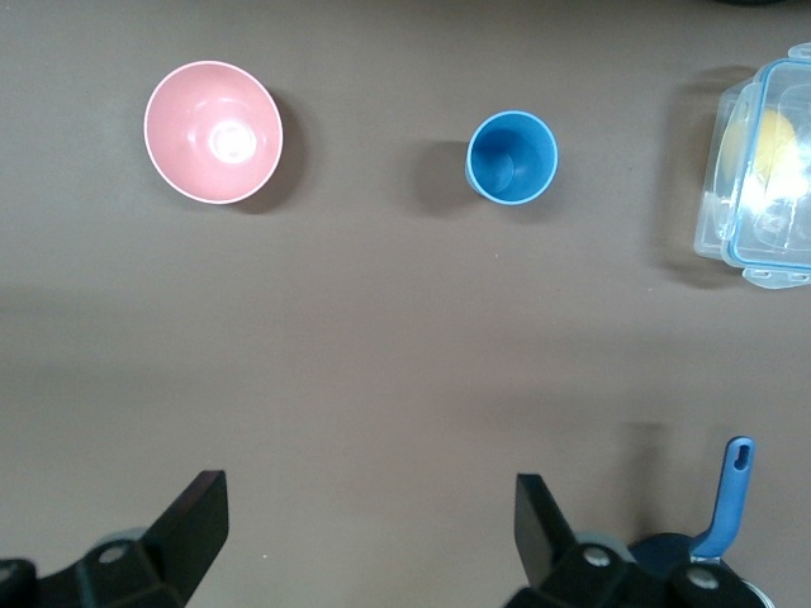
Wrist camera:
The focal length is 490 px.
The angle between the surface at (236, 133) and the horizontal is 7 degrees.
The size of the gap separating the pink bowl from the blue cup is 189 mm.
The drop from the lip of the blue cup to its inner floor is 99 mm.
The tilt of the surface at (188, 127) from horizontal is 37 degrees.
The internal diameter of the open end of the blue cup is 75 mm.
